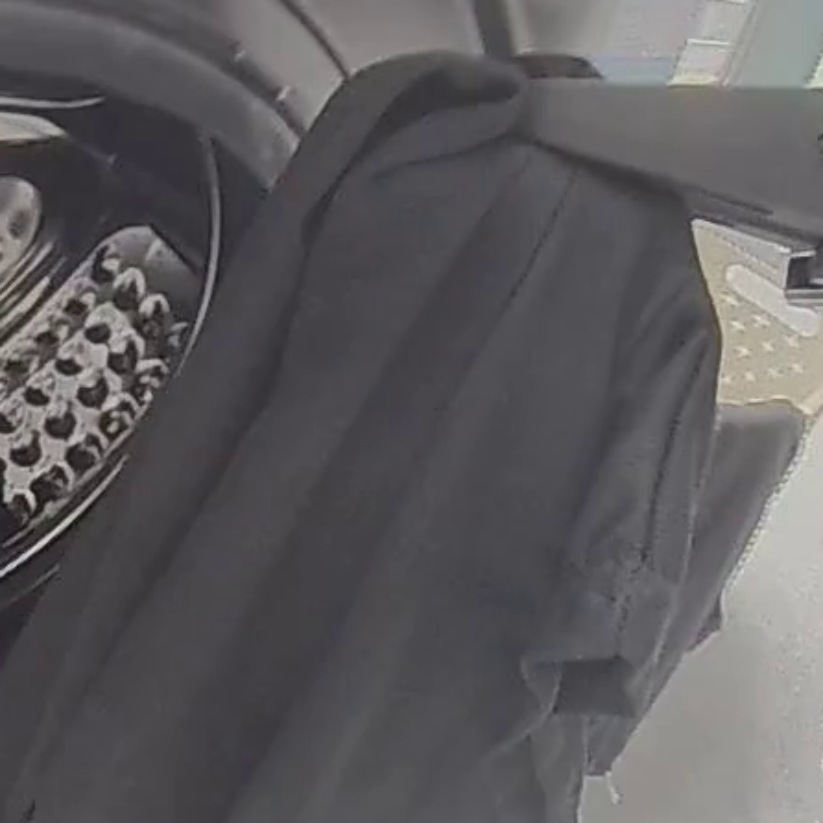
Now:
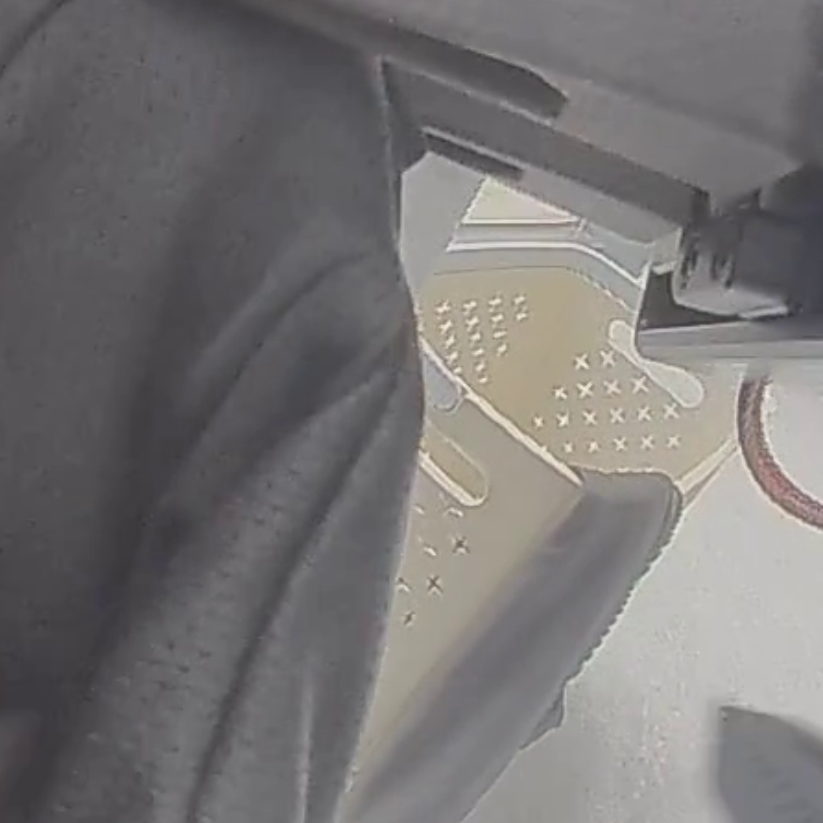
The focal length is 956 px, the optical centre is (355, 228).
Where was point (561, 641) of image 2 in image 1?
[715, 551]
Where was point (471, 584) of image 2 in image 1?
hidden
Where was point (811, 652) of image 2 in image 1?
out of view
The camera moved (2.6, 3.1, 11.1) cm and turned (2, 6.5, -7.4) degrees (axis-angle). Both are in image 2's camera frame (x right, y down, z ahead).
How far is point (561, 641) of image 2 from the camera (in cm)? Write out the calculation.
In image 1: (715, 551)
Lens distortion: too large to triangulate
Depth by eye ≈ 56.2 cm
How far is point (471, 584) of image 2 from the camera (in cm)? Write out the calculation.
In image 1: hidden, so can't triangulate
Depth by eye ≈ 59.1 cm
